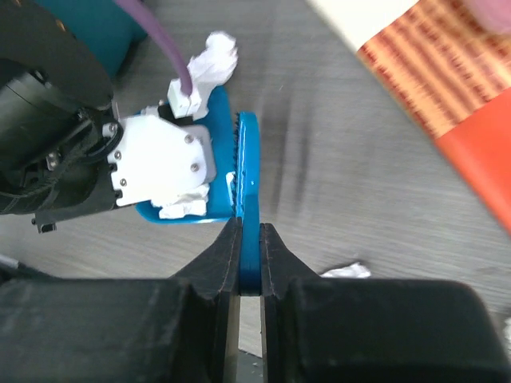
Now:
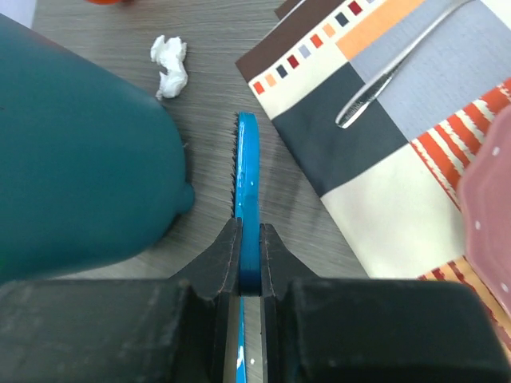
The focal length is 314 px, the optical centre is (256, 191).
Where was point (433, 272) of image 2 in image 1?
[405, 14]
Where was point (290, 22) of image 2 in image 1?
out of view
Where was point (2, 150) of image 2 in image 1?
out of view
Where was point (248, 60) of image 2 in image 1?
out of view
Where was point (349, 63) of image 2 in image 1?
out of view
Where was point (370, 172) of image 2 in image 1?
out of view
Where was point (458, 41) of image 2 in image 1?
out of view
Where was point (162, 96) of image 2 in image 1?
out of view
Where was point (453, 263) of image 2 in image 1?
[423, 0]
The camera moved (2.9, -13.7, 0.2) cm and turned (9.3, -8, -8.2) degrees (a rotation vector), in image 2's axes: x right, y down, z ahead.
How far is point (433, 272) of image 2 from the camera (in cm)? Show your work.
In image 1: (405, 14)
Lens distortion: small
Corrected for the turn = (405, 14) rotated by (-9.3, 8, 8.2) degrees = (471, 90)
Shift in y = 90 − 272 = -182 px
Pixels from centre = 90 − 191 = -101 px
Depth = (focal length × move down − pixels from centre × move ahead) ÷ shift = (314 × (-13.7) − (-101) × 0.2) ÷ (-182) = (-4301.8 − (-20.2)) ÷ (-182) = -4281.6 ÷ (-182) = 23.5 cm
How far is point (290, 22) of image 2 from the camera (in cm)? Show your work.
In image 1: out of view, so can't triangulate
Depth ≈ 30.8 cm
